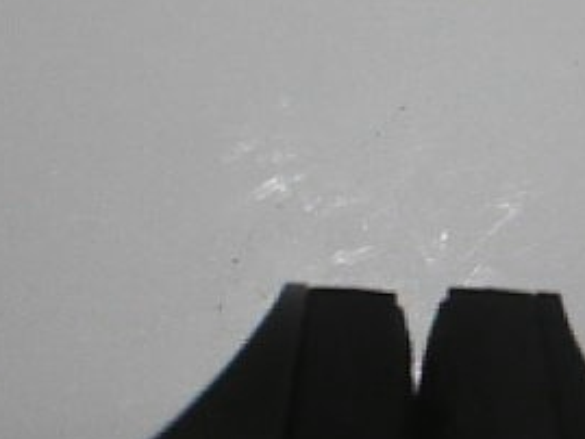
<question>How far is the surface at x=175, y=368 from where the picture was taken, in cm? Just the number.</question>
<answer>38.1</answer>
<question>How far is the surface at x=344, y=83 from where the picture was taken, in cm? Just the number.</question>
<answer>45.7</answer>
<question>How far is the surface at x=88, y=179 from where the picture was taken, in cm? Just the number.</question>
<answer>44.3</answer>
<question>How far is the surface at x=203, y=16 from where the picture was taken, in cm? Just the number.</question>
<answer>49.9</answer>
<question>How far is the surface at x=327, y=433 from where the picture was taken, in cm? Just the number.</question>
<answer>9.1</answer>
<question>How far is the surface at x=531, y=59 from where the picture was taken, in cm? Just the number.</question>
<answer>45.0</answer>
